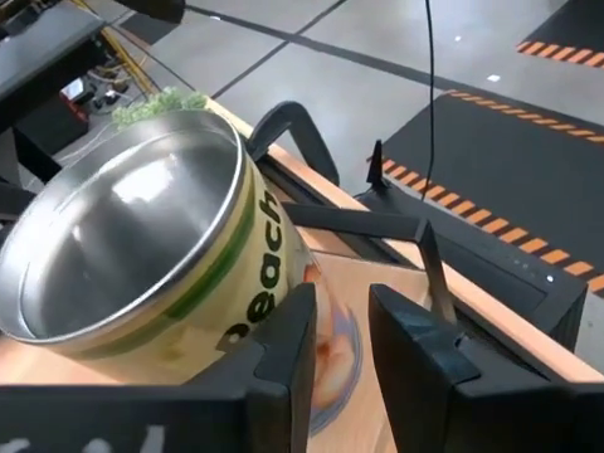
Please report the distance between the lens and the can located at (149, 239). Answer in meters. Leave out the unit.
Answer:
0.10
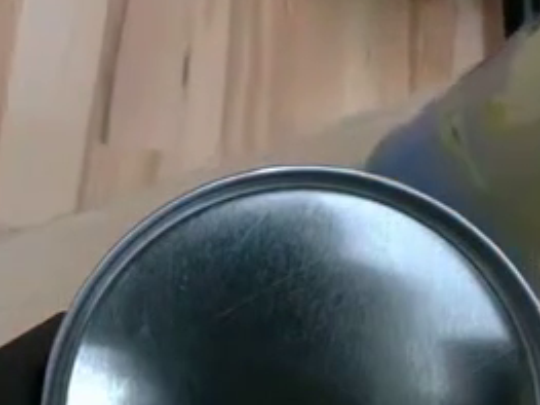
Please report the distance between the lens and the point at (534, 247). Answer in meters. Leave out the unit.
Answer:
0.15
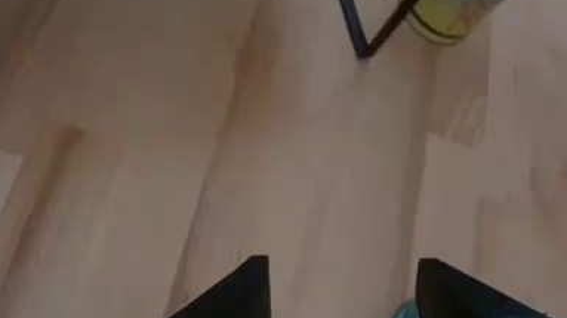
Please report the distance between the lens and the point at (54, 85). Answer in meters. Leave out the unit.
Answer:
0.28
